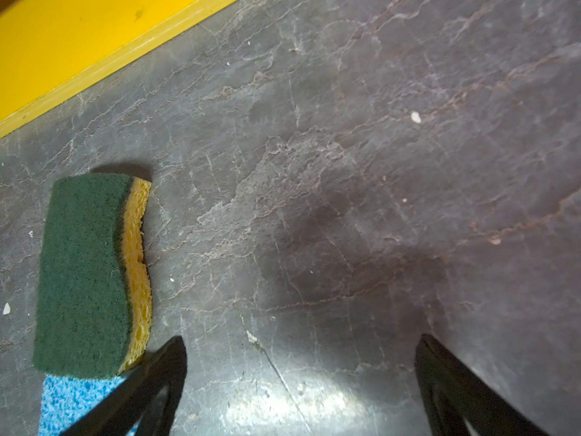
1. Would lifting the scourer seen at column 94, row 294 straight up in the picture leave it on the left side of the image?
Yes
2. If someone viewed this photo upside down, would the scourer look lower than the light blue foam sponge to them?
Yes
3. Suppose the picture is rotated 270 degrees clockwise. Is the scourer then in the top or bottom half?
Bottom
